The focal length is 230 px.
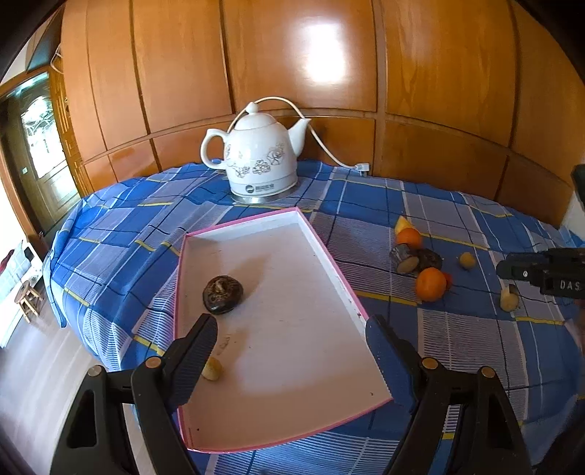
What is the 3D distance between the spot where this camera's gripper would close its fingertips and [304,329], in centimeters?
10.5

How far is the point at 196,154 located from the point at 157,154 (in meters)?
0.200

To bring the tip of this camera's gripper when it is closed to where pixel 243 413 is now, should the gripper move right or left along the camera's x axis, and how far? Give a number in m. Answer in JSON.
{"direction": "left", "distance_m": 0.042}

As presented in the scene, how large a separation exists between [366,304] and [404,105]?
0.462 metres

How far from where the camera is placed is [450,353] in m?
0.183

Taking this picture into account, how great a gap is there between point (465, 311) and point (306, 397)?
0.225 m

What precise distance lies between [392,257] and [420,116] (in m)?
0.385

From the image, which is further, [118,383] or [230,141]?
[230,141]

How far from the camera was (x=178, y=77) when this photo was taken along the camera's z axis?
0.456 metres

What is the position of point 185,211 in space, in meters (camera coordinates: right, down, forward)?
(-0.219, -0.092, 0.426)

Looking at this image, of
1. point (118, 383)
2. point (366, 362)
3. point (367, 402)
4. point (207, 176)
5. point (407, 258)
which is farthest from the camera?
point (207, 176)

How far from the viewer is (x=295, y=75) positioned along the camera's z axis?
41.0 centimetres

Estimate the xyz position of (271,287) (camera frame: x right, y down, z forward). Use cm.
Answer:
(-2.4, 4.0, 27.1)

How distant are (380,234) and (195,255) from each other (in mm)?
292

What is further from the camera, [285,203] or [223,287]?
[285,203]

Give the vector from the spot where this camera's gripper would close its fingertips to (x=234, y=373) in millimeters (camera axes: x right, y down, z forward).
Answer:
(-55, 81, 62)

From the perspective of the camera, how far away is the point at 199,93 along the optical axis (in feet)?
1.612

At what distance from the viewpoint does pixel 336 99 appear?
0.429 metres

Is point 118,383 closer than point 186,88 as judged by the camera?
Yes

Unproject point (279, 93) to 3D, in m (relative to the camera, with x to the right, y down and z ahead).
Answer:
(-0.028, -0.403, 0.455)

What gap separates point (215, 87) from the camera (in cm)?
47.2

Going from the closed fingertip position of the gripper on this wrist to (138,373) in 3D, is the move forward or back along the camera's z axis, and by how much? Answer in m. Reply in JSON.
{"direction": "back", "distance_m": 0.071}

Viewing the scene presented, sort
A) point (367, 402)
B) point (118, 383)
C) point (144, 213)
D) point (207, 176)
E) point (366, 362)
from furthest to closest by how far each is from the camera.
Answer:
1. point (207, 176)
2. point (144, 213)
3. point (366, 362)
4. point (367, 402)
5. point (118, 383)

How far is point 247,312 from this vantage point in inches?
9.69

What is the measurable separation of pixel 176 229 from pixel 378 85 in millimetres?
532

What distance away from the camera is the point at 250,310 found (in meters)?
0.249

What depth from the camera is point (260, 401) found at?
0.560 feet
